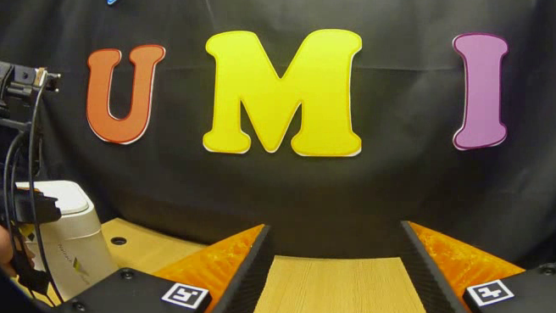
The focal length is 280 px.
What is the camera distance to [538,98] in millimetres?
410

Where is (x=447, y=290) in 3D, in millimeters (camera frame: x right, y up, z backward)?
(55, -60, -73)

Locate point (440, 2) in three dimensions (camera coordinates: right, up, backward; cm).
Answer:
(35.9, 38.9, -43.7)

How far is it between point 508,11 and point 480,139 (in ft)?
1.29

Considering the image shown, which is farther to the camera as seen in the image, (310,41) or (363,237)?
(363,237)

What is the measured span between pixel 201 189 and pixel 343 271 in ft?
1.36

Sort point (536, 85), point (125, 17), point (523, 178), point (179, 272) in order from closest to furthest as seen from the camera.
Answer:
point (179, 272) → point (536, 85) → point (523, 178) → point (125, 17)

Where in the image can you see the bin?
[69, 239]

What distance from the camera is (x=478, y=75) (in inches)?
16.87

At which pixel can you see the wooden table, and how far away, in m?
[336,311], 0.473 m

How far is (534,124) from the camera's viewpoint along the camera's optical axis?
426mm

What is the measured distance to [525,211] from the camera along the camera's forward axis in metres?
0.48

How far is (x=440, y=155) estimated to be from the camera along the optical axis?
49.6cm

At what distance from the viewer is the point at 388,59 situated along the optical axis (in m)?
0.47

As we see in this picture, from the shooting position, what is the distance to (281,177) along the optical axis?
58.7 cm

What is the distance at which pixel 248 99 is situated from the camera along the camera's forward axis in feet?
1.83

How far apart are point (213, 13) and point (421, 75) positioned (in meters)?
0.50

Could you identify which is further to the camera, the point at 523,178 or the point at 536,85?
the point at 523,178

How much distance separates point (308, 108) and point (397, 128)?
187mm
